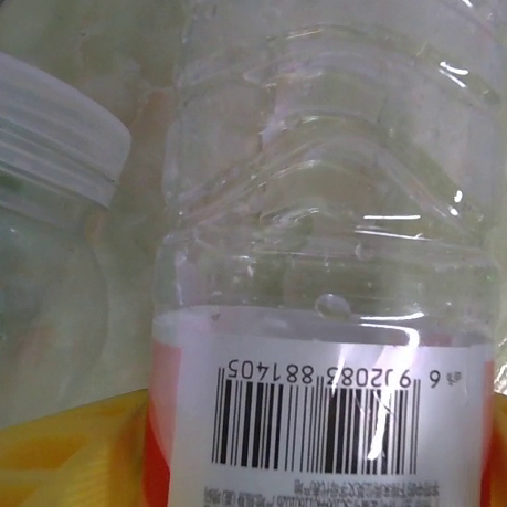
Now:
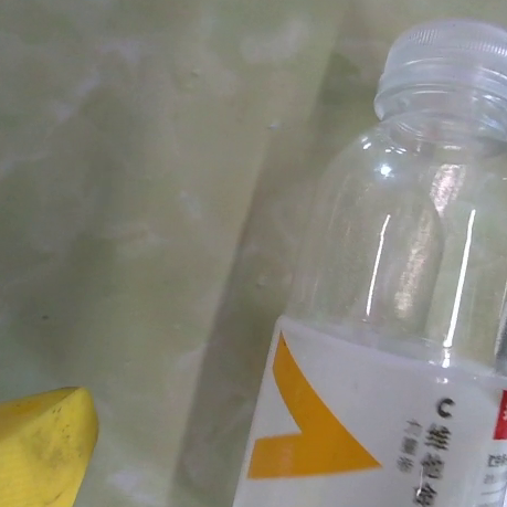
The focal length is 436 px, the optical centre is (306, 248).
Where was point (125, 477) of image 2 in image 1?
out of view
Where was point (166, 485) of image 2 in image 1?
out of view
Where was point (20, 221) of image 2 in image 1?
out of view
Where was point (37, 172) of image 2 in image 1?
out of view
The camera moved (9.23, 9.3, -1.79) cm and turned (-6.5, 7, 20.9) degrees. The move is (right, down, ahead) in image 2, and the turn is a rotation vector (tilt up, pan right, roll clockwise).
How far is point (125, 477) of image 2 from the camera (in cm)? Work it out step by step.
In image 1: out of view, so can't triangulate
Depth ~ 14.5 cm
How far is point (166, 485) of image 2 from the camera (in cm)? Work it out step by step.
In image 1: out of view, so can't triangulate
Depth ~ 14.6 cm
